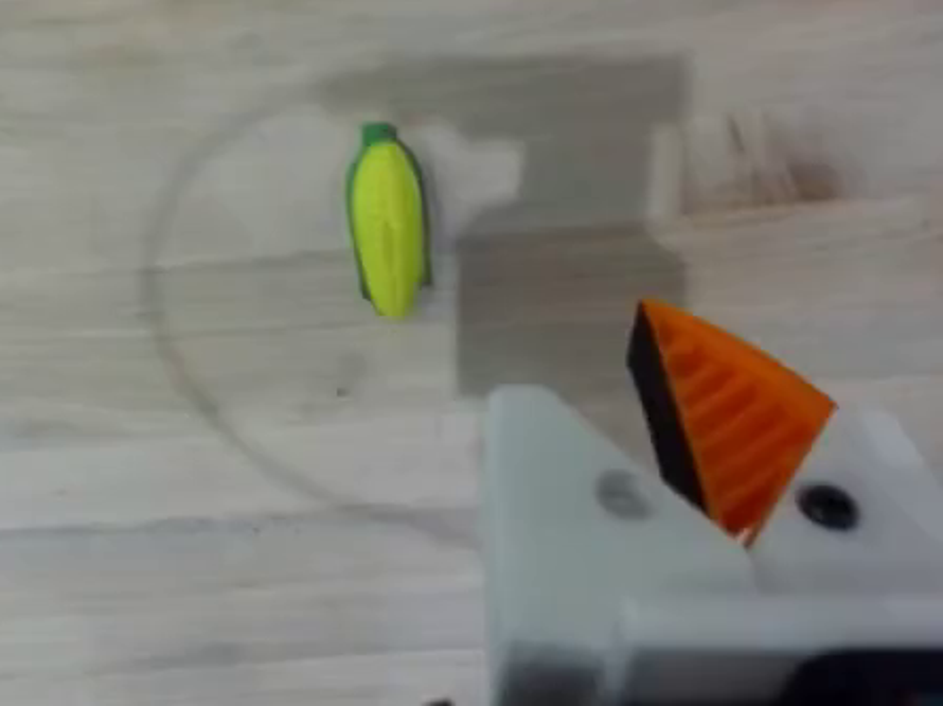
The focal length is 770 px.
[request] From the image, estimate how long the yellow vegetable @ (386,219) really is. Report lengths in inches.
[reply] Probably 3.5in.
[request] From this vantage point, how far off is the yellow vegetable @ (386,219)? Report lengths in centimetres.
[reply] Maybe 35.3cm.
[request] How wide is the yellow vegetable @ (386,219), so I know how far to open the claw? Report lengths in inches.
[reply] About 1.5in across.
